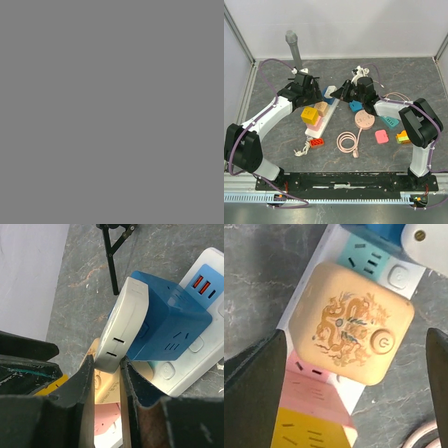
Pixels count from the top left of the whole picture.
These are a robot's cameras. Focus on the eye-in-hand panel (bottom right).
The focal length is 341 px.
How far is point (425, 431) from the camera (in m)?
0.314
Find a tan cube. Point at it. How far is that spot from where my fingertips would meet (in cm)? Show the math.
Where the fingertips would meet: at (354, 337), depth: about 14.9 cm
Tan cube: at (351, 321), depth: about 18.6 cm
Forward = object depth - fingertip depth = 18.6 - 14.9 = 3.7 cm
Right of the fingertips: about -0.3 cm
Down from the fingertips: about -0.4 cm
Distance = sqrt(forward^2 + right^2 + down^2) = sqrt(3.7^2 + (-0.3)^2 + (-0.4)^2) = 3.7 cm
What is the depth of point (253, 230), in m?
0.247
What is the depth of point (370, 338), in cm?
19.2
